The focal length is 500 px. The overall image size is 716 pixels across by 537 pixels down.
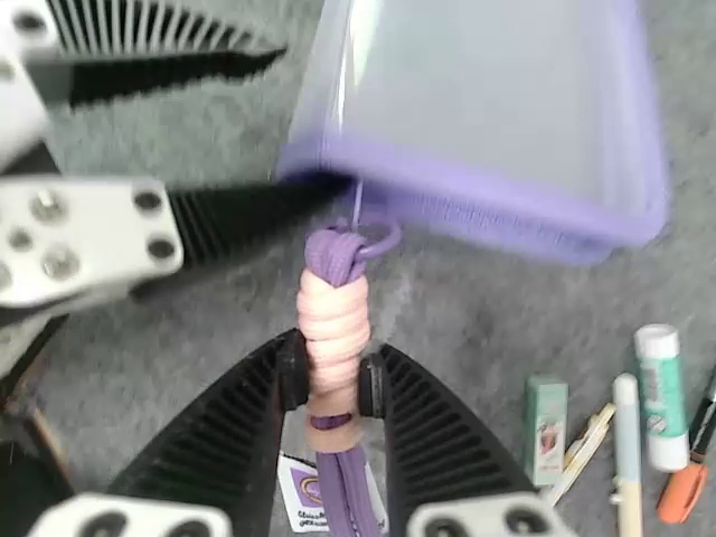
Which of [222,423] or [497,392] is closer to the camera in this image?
[222,423]

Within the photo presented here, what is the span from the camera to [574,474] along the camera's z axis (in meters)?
0.28

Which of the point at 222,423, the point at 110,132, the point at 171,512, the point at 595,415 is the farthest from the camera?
the point at 595,415

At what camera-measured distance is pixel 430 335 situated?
268 millimetres

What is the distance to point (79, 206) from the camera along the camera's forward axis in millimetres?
101

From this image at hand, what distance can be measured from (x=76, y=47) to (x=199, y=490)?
10.3cm

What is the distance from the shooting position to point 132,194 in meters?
0.11

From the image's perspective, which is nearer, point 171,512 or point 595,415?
point 171,512

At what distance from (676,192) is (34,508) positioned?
0.38 meters

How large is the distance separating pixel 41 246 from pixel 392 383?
0.08 m

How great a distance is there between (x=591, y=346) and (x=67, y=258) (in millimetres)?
259

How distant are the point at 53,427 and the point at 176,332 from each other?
7.9cm

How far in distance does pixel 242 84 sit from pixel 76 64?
0.14m

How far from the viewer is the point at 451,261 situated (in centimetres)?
26.5

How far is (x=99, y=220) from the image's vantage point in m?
0.10

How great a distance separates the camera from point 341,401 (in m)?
0.13

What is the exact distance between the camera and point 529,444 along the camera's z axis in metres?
0.28

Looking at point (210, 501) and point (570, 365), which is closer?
point (210, 501)

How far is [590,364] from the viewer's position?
10.98 inches

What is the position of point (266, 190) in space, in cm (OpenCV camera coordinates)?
(-2.9, -2.2, 14.2)

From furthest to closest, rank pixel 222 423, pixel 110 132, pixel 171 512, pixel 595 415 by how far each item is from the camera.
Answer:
1. pixel 595 415
2. pixel 110 132
3. pixel 222 423
4. pixel 171 512

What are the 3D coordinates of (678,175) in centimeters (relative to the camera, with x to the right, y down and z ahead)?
(16.7, -5.1, 27.3)

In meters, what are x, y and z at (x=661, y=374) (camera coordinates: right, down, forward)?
(0.158, 0.057, 0.273)
